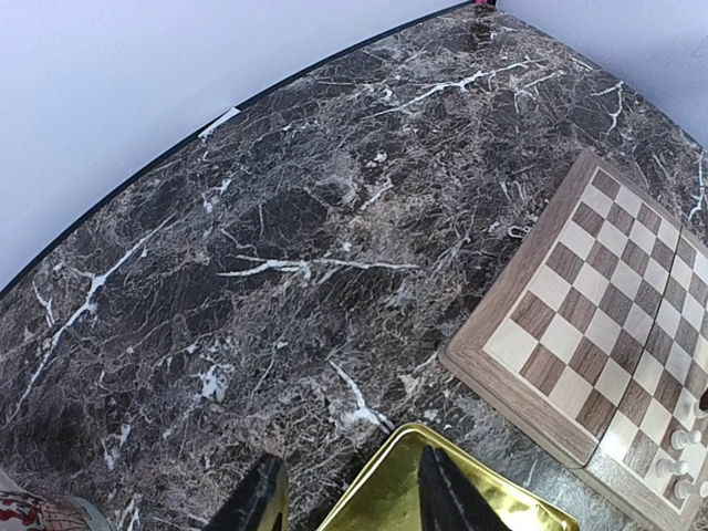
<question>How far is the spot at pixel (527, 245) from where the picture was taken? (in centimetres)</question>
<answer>29.3 centimetres</answer>
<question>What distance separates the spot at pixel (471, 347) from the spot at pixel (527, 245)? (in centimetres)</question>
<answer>10.4 centimetres</answer>
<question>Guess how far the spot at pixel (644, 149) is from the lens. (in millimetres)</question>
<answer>381 millimetres</answer>
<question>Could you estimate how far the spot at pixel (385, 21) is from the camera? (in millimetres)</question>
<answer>502 millimetres</answer>
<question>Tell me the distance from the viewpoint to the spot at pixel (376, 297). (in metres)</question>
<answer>0.305 metres</answer>
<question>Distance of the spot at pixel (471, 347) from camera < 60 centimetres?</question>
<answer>Yep</answer>
